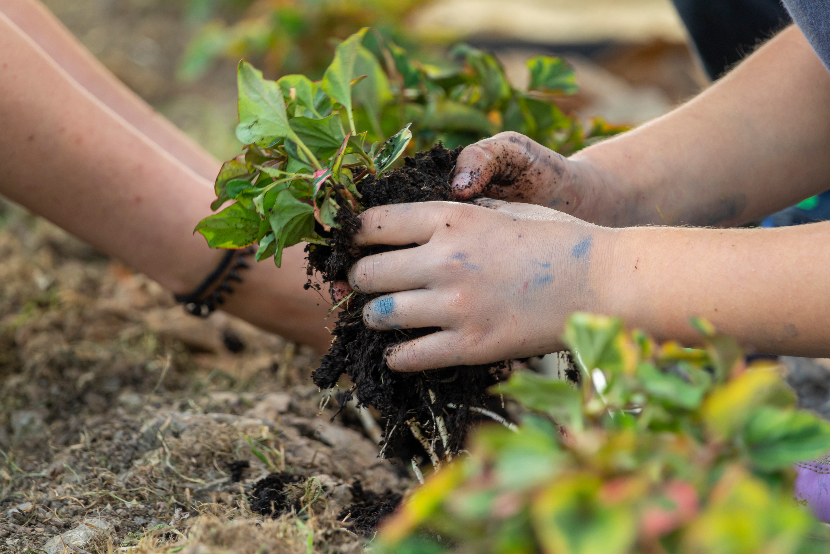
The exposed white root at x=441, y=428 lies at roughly 374 mm from the camera.
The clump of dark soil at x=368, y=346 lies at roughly 374 mm from the camera.
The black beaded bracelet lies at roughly 511 mm from the camera.
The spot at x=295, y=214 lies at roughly 360 mm from the camera.
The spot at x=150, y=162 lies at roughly 492 mm from the camera.
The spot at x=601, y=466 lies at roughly 212 mm from the camera.
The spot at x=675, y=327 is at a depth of 342 mm.
